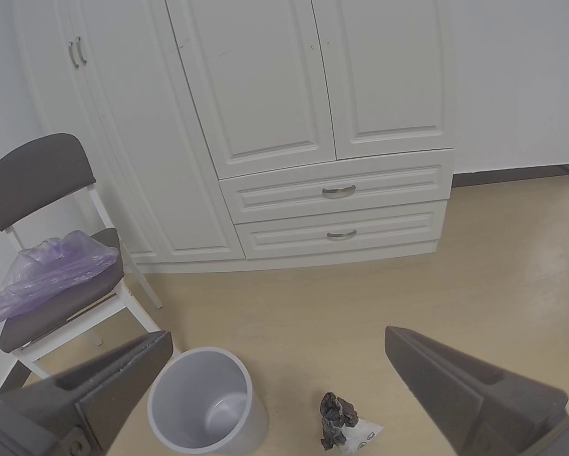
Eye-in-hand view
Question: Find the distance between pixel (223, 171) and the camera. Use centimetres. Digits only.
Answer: 75.1

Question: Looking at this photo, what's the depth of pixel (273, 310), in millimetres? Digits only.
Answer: 824

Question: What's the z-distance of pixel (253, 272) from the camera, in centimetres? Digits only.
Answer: 101.9

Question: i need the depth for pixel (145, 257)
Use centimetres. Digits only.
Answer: 104.5

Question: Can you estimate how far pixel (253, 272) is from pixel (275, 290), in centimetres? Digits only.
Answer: 15.9

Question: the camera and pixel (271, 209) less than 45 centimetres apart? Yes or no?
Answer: no

